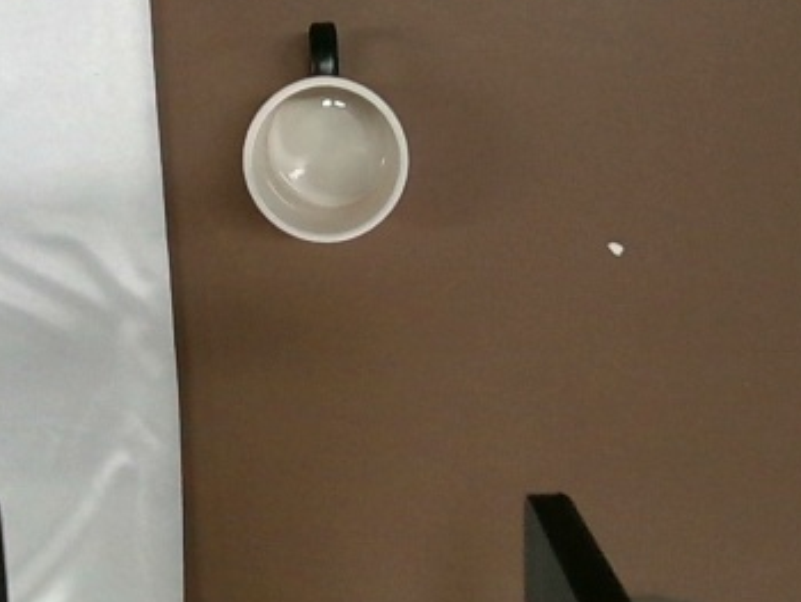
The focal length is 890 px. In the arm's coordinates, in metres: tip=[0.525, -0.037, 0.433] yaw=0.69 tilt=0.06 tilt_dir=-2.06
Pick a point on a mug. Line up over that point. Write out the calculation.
Mug: pixel (326, 161)
Going straight down, the gripper lands at: (341, 187)
Gap right in the picture ≈ -0.010 m
Gap up in the picture ≈ 0.017 m
Picture right, in the arm's axes = (cos(yaw), sin(yaw)) = (cos(0.69), sin(0.69)) = (0.771, 0.637)
Picture up, in the arm's axes = (-sin(yaw), cos(yaw)) = (-0.637, 0.771)
Move = gap right × picture right + gap up × picture up = -0.010 × (0.771, 0.637) + 0.017 × (-0.637, 0.771) = (-0.019, 0.007) m
New position = tip + move = (0.525, -0.037) + (-0.019, 0.007) = (0.506, -0.030) m
Distance to move = √((-0.019)² + 0.007²) = 0.02025 m
Lined up already (within 0.02 m)? 0.02025 ≥ 0.02, so no
